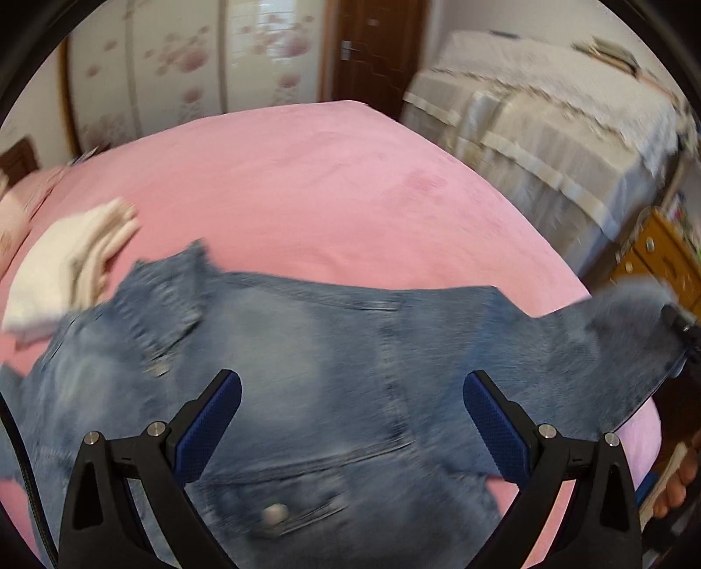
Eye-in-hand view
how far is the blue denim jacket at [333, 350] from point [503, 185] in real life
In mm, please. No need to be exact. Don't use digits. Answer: One thousand forty-nine millimetres
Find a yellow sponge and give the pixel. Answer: Yellow sponge not found
